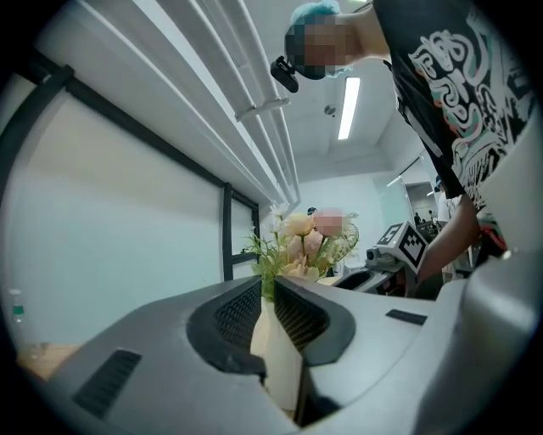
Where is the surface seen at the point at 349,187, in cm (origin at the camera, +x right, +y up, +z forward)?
(203.3, 71.0, 293.1)

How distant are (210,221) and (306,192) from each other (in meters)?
2.62

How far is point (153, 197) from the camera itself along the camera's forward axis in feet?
2.21

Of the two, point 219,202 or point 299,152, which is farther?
point 299,152

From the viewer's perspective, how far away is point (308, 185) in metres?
3.27

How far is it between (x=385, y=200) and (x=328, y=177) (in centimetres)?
160.2

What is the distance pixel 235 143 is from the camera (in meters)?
1.16

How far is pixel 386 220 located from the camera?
246.7 centimetres

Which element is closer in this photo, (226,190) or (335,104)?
(226,190)

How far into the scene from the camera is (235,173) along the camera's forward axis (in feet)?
4.27

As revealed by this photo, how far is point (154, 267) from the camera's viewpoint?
620 mm

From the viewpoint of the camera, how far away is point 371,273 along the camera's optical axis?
7.20 inches

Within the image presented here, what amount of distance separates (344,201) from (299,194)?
1.19m

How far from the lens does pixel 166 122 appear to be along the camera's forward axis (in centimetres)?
57.6

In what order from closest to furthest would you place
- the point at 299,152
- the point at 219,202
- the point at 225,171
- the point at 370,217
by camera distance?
the point at 225,171 → the point at 219,202 → the point at 370,217 → the point at 299,152

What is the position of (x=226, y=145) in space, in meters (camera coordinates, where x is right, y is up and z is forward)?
(-0.405, 0.647, 1.075)

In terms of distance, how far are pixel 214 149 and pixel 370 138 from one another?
12.687 feet
